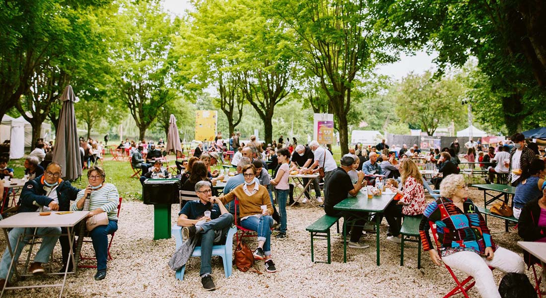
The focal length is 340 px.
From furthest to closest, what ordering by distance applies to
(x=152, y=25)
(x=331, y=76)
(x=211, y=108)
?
(x=211, y=108) → (x=152, y=25) → (x=331, y=76)

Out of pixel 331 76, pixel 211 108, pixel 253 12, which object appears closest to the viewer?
pixel 331 76

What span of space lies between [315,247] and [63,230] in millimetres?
3659

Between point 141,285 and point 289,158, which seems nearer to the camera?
point 141,285

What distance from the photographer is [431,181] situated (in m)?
12.4

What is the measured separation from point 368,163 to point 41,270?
26.9 ft

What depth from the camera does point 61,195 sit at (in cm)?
464

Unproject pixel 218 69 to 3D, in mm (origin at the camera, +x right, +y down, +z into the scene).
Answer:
(-3104, -4521, 19656)

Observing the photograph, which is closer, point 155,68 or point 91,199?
point 91,199

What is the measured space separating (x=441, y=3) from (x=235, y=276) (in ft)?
28.9

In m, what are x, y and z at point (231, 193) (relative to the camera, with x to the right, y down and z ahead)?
(-0.62, 0.67, 5.12)

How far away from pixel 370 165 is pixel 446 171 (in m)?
2.14

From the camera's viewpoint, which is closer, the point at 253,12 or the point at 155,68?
the point at 253,12

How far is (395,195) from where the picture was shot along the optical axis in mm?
5930

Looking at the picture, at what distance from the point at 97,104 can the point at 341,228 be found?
3824 cm

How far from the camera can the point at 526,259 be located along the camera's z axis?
12.7 feet

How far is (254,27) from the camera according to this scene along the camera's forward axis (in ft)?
54.9

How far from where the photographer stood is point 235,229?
15.4ft

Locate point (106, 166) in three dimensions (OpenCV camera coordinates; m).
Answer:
(-8.56, 0.91, 17.69)

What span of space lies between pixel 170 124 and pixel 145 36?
1673cm

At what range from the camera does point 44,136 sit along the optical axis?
32.7 meters

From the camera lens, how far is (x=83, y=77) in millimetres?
19438

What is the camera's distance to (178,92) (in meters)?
27.5
